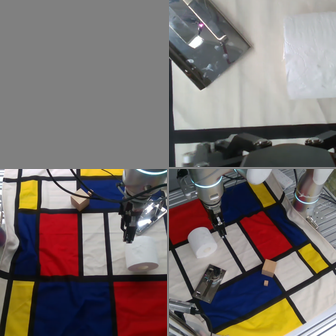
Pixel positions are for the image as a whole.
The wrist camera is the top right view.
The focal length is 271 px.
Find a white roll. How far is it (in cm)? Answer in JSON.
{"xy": [328, 56], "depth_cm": 32.3}
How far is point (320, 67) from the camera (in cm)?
32.4
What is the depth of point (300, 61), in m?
0.32
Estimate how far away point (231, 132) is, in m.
0.43
